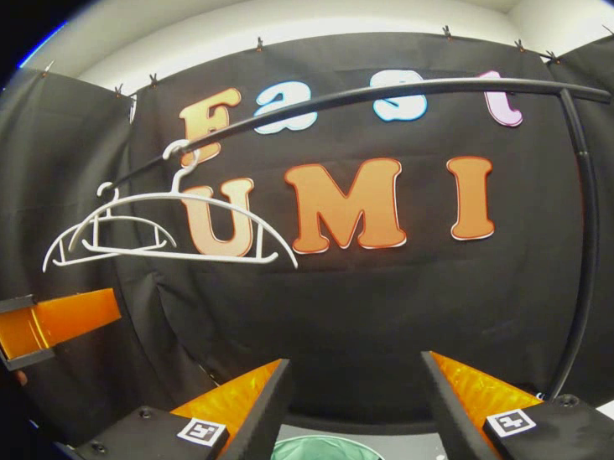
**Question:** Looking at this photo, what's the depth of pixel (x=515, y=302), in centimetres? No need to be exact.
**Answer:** 73

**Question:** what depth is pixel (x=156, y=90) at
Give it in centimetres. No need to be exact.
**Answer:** 100

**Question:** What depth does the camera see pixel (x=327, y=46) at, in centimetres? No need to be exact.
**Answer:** 90

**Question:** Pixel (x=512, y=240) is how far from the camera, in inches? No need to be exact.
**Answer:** 29

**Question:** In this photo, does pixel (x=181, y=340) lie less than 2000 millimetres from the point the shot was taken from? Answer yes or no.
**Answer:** Yes

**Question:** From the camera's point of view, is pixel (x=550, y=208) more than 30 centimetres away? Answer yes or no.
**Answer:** Yes

